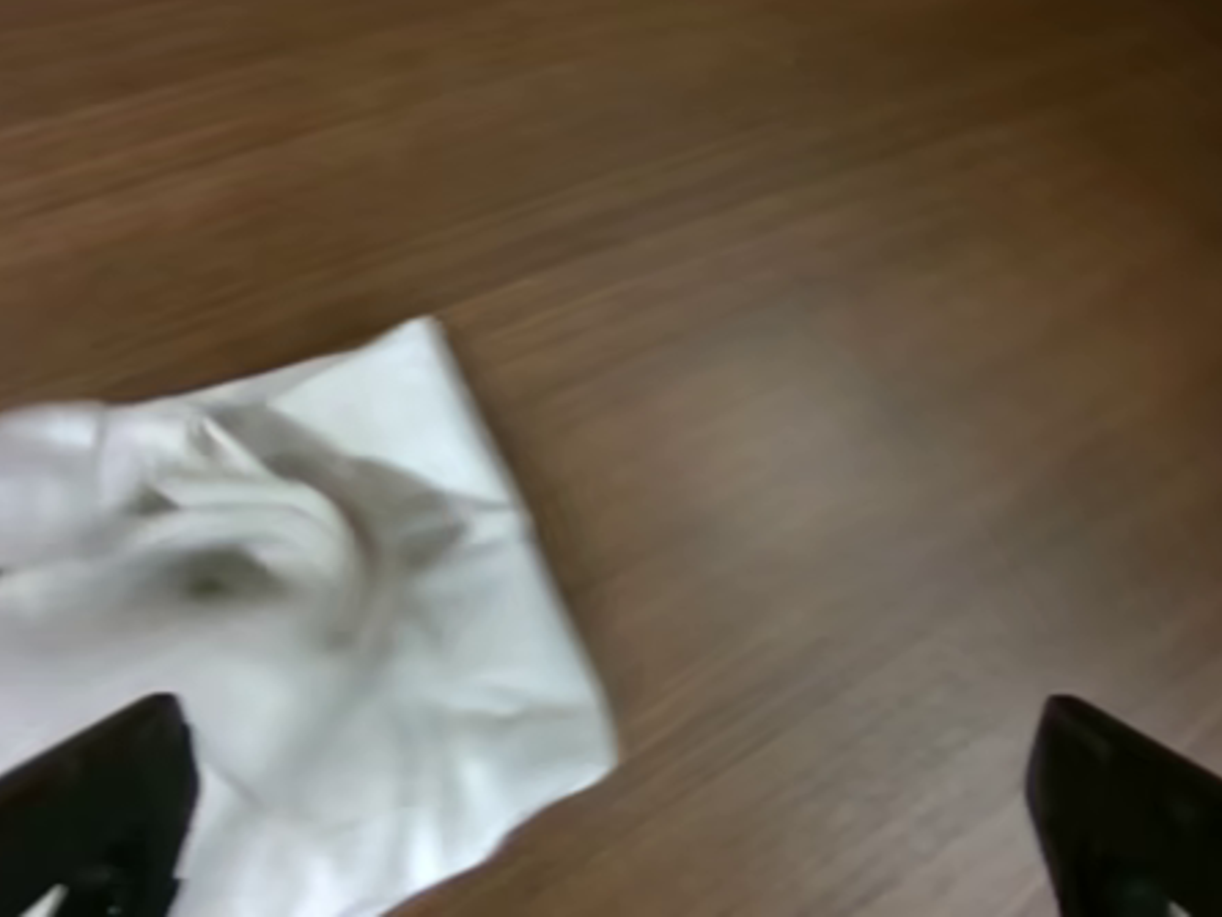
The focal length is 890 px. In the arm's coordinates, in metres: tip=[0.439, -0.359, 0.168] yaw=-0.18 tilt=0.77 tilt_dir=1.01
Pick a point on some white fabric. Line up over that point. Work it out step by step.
White fabric: at (243, 544)
Where the gripper would land: (405, 683)
Error right in the picture ≈ -0.046 m
Error up in the picture ≈ 0.037 m
Picture right, in the arm's axes = (cos(yaw), sin(yaw)) = (cos(-0.18), sin(-0.18)) = (0.984, -0.179)
Picture up, in the arm's axes = (-sin(yaw), cos(yaw)) = (0.179, 0.984)
Move = error right · picture right + error up · picture up = -0.046 · (0.984, -0.179) + 0.037 · (0.179, 0.984) = (-0.039, 0.045) m
New position = tip + move = (0.439, -0.359) + (-0.039, 0.045) = (0.400, -0.314) m
Length of the move = √((-0.039)² + 0.045²) = 0.060 m
Lined up already (within 0.02 m)? 0.060 ≥ 0.02, so no
